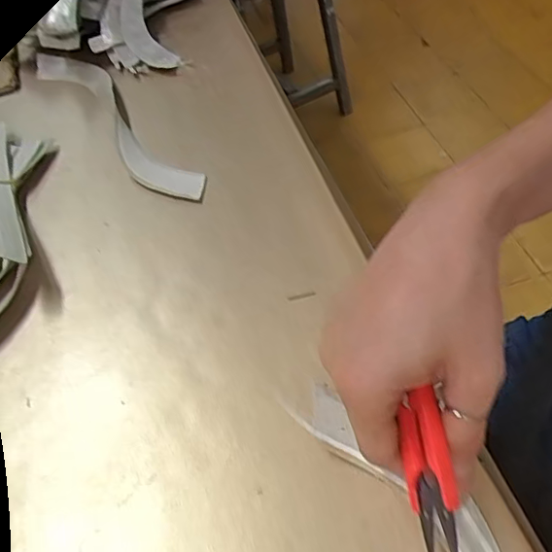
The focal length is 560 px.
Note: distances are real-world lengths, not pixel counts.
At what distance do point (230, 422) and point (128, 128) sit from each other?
282 millimetres

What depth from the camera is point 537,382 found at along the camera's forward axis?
0.357 metres

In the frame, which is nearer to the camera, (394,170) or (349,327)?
(349,327)

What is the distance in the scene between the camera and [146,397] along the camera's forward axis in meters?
0.306

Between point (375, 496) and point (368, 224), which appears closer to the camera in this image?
point (375, 496)

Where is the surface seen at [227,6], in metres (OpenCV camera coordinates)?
(-0.051, -0.286, 0.594)

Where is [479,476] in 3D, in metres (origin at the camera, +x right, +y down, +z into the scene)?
(0.093, 0.092, 0.257)

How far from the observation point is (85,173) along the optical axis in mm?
439

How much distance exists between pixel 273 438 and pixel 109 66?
40.8 centimetres

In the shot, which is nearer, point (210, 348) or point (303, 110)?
point (210, 348)

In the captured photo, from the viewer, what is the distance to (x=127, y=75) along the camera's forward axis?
522mm

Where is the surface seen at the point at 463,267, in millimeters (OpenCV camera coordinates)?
(73, -3, 218)

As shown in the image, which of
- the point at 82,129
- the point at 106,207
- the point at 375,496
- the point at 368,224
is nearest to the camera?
the point at 375,496

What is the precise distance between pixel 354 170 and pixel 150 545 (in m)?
1.356

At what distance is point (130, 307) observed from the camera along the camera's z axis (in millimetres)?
347

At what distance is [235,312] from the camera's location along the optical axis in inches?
13.12

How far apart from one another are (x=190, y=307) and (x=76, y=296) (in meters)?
0.079

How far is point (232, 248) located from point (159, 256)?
4.9cm

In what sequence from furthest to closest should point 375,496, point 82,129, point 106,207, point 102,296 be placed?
point 82,129 > point 106,207 > point 102,296 > point 375,496

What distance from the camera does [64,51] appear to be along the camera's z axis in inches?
21.07

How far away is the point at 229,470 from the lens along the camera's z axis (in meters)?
0.275

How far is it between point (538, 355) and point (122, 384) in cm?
26.1

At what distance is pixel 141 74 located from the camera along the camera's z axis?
1.712 ft
